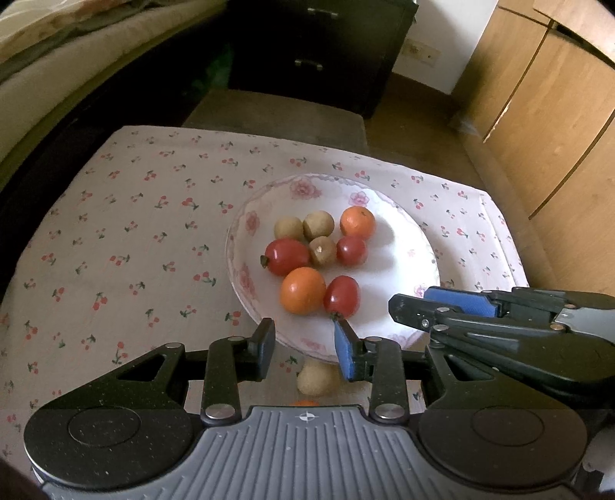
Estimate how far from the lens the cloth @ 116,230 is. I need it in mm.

About 228 mm.

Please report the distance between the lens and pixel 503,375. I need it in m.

About 0.067 m.

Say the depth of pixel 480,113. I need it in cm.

About 93.9 cm.

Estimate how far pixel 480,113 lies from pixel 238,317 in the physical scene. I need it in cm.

About 126.0 cm.

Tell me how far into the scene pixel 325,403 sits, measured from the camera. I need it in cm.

About 19.5 cm.

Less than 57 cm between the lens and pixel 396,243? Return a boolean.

True

